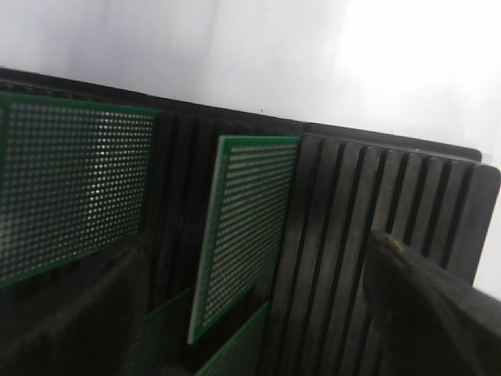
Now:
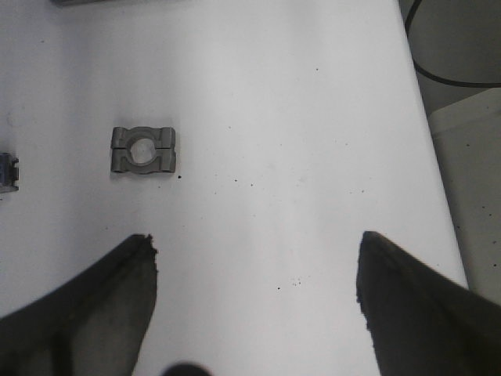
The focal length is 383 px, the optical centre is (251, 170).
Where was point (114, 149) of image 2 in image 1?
out of view
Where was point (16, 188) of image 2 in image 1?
out of view
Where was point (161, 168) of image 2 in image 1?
out of view
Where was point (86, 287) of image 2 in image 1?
on the gripper
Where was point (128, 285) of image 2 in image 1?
on the gripper
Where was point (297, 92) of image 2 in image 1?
out of view
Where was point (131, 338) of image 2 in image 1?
on the gripper
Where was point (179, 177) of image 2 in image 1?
out of view
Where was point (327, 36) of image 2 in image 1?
out of view
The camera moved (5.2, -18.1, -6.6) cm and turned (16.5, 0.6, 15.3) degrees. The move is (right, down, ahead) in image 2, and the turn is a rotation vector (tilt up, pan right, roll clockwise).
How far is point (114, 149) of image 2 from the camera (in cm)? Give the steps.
Same point in image 1: out of view, so can't triangulate
Depth ≈ 32.2 cm
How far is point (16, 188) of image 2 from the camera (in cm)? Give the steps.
Same point in image 1: out of view, so can't triangulate
Depth ≈ 32.9 cm
